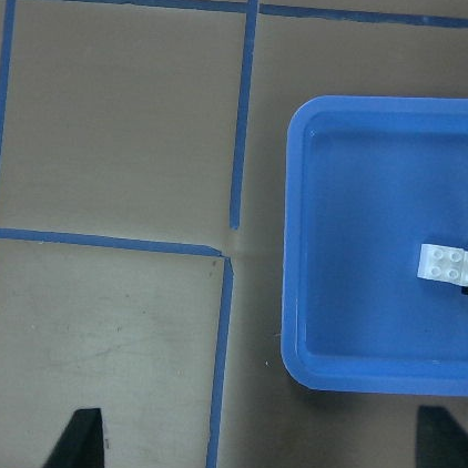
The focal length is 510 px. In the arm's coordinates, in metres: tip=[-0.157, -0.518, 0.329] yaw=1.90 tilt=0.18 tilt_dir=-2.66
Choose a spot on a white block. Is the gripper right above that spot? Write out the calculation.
White block: at (459, 267)
Where the gripper would land: (249, 310)
Offset right in the image ~ 0.192 m
Offset up in the image ~ 0.038 m
Image right, in the arm's axes = (cos(yaw), sin(yaw)) = (cos(1.90), sin(1.90)) = (-0.323, 0.946)
Image up, in the arm's axes = (-sin(yaw), cos(yaw)) = (-0.946, -0.323)
Move = offset right * image right + offset up * image up = 0.192 * (-0.323, 0.946) + 0.038 * (-0.946, -0.323) = (-0.098, 0.169) m
Goal = tip + move = (-0.157, -0.518) + (-0.098, 0.169) = (-0.255, -0.349) m
Distance to move = sqrt((-0.098)**2 + 0.169**2) = 0.195 m
Lined up (within 0.02 m)? 0.195 >= 0.02, so no
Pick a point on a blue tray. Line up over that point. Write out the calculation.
Blue tray: at (390, 175)
Where the gripper would land: (249, 310)
Offset right in the image ~ 0.139 m
Offset up in the image ~ 0.127 m
Image right, in the arm's axes = (cos(yaw), sin(yaw)) = (cos(1.90), sin(1.90)) = (-0.323, 0.946)
Image up, in the arm's axes = (-sin(yaw), cos(yaw)) = (-0.946, -0.323)
Move = offset right * image right + offset up * image up = 0.139 * (-0.323, 0.946) + 0.127 * (-0.946, -0.323) = (-0.165, 0.090) m
Goal = tip + move = (-0.157, -0.518) + (-0.165, 0.090) = (-0.322, -0.428) m
Distance to move = sqrt((-0.165)**2 + 0.090**2) = 0.188 m
Lined up before moving (within 0.02 m)? 0.188 >= 0.02, so no
